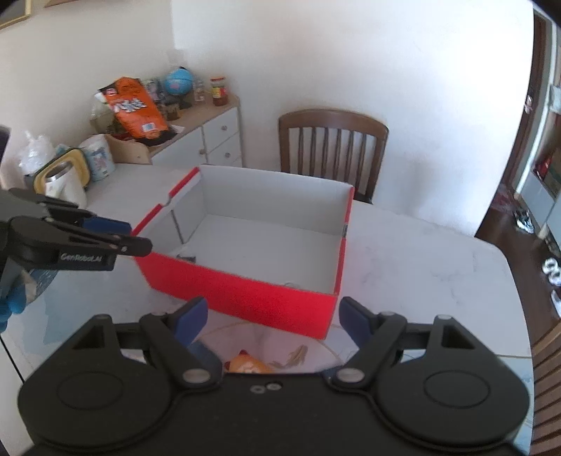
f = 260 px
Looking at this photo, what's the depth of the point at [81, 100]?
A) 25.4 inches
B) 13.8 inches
A
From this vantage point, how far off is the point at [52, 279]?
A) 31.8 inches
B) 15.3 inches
B
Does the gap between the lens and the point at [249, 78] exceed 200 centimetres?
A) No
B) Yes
A
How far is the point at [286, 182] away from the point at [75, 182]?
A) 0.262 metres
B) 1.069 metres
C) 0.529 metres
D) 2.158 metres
C
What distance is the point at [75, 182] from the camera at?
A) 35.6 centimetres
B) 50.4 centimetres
B
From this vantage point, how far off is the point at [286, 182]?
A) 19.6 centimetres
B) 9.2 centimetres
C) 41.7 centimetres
C
